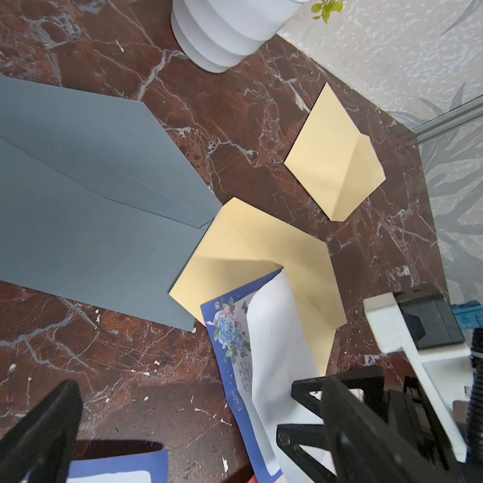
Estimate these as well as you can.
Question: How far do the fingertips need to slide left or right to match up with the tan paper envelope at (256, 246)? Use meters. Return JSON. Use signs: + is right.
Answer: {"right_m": 0.063}

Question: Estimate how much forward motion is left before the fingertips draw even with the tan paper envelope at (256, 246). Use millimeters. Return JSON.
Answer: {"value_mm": 212}

